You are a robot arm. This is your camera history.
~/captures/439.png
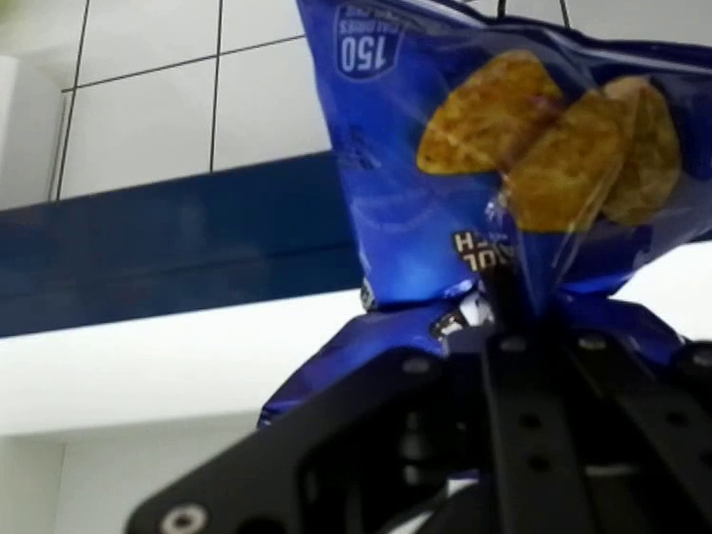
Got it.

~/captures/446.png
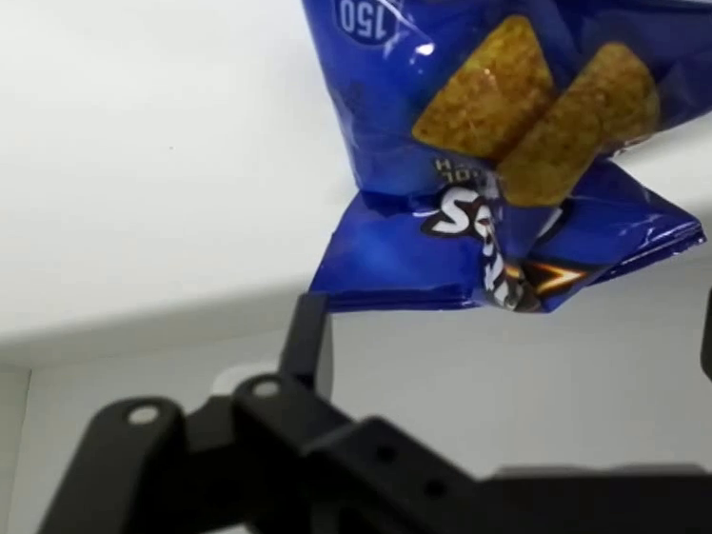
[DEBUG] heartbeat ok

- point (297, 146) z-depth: 25.7 cm
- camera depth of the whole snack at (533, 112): 16.3 cm
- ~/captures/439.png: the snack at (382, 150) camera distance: 14.6 cm
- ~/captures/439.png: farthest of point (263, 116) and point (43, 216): point (263, 116)
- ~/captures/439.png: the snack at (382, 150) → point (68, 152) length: 80.0 cm
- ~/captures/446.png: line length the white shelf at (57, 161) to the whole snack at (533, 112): 18.4 cm
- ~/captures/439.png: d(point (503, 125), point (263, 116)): 68.1 cm
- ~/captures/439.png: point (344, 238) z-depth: 31.3 cm
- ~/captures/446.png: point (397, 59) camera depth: 16.0 cm
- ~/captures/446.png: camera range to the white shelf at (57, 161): 26.4 cm
